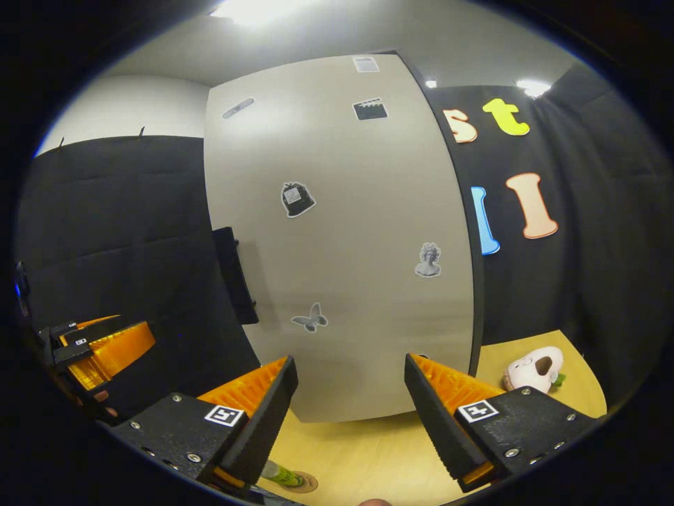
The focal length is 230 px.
Prompt: How far is the point at [481, 363] beyond the point at [434, 213] as seen from the camera?
Response: 22.4 cm.

Prompt: Which is closer to where the photo was taken from, the point at [510, 263] or the point at [479, 245]?
Response: The point at [479, 245].

Prompt: For this image, determine the depth of the point at [507, 351].
Response: 50.2 cm.

Prompt: How far is the point at [425, 130] located from the point at [434, 213]?
Response: 14.2 cm.

Prompt: Give the depth of the point at [479, 333] relative to the camera.
Response: 29.9 cm.

Prompt: Please give distance of the point at [510, 263] from the point at [481, 363].
Response: 43.1 cm.

Prompt: The point at [425, 130] — depth?
Response: 26.2 cm.

